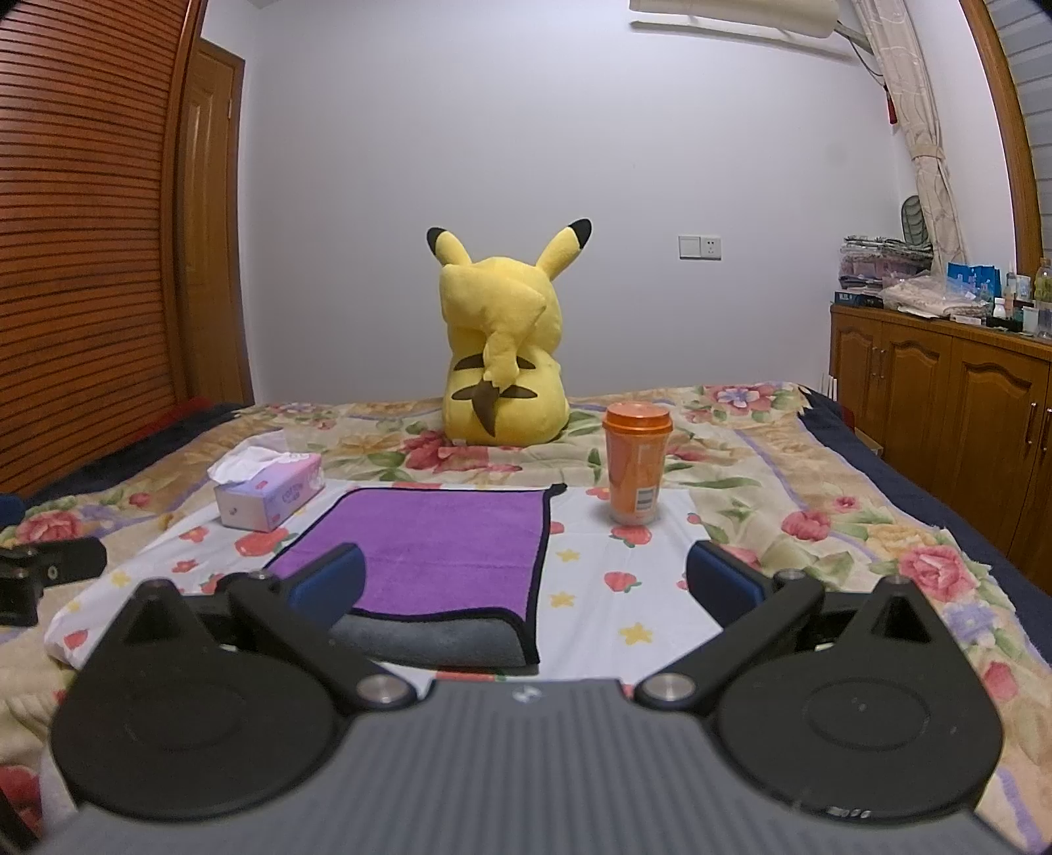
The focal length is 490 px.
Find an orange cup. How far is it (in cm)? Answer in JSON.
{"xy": [637, 429], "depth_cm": 52.0}
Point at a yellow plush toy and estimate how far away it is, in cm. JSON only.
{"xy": [505, 396], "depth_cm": 86.1}
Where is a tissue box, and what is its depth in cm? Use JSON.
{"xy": [261, 503], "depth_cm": 53.2}
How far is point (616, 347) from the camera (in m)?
1.840
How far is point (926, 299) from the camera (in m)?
1.098
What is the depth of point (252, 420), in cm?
102.2
